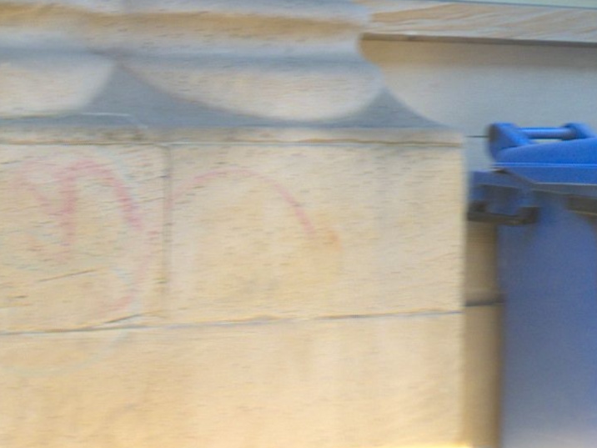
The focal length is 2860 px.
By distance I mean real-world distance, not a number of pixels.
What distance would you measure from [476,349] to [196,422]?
0.73 m

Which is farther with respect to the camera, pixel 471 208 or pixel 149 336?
pixel 471 208

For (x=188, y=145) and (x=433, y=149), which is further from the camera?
(x=433, y=149)

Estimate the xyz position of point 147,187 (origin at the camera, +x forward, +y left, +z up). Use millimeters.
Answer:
(5424, 285, 69)

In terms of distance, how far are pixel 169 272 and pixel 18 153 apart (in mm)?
403

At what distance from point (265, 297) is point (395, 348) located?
36 cm

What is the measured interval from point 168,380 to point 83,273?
30 centimetres

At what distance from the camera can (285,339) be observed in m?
5.63

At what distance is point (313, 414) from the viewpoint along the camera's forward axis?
5693 millimetres

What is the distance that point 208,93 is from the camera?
5.62 meters

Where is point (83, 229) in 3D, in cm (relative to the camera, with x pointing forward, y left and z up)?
(530, 40, -1)

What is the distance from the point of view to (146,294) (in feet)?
17.9

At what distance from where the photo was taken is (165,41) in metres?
5.65

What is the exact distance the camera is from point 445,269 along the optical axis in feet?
19.4

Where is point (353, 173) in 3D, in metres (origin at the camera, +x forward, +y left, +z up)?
(5.74, -0.11, 0.10)

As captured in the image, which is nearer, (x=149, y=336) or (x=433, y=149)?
(x=149, y=336)

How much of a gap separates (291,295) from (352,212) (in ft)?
0.77

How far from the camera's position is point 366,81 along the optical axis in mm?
5901

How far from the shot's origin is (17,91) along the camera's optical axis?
5279 millimetres

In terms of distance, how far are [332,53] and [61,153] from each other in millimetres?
715

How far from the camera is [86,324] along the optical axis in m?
5.33
